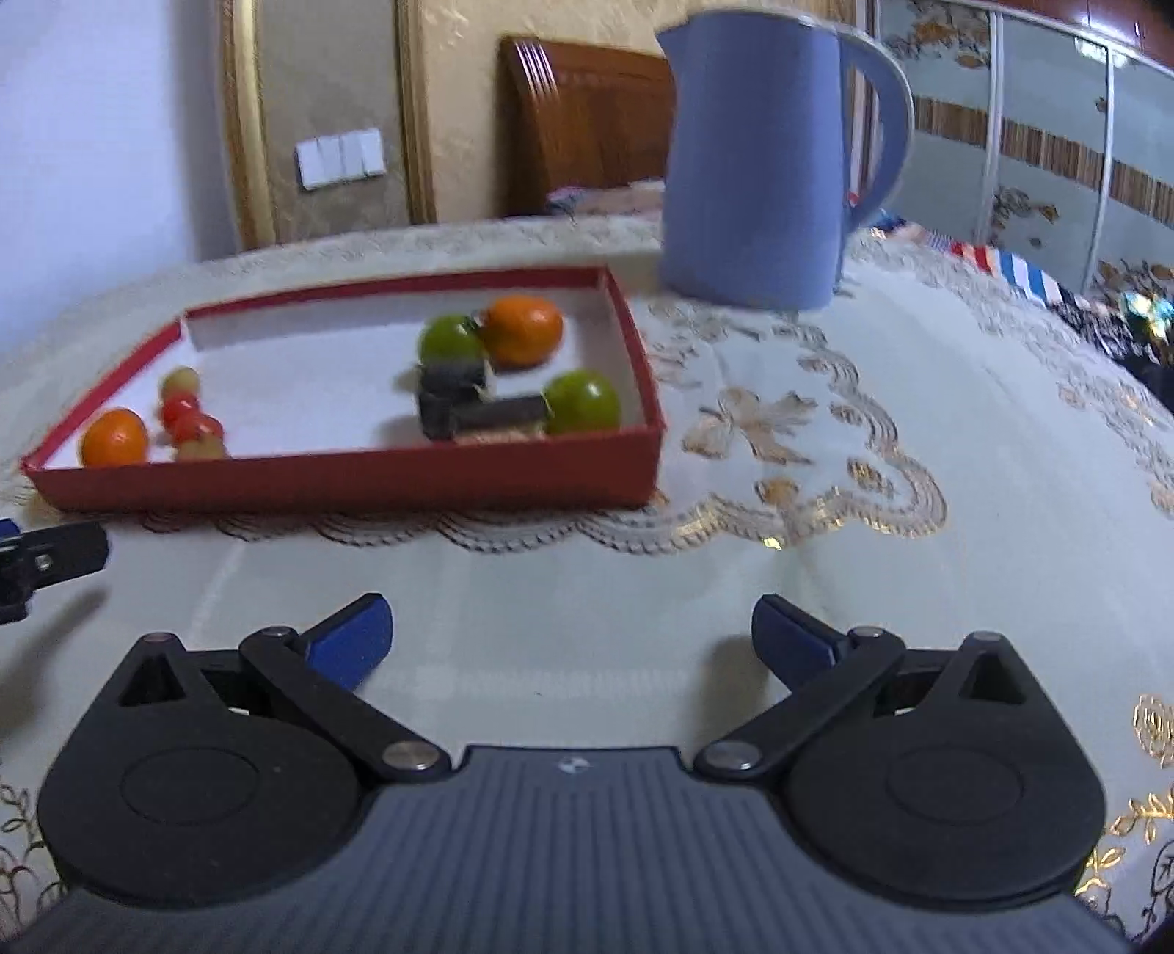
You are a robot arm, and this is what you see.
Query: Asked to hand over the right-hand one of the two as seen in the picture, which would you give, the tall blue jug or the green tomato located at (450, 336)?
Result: The tall blue jug.
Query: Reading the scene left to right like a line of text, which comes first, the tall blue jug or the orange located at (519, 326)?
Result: The orange.
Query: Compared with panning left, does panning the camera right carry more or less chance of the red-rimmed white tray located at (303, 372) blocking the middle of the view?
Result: Less.
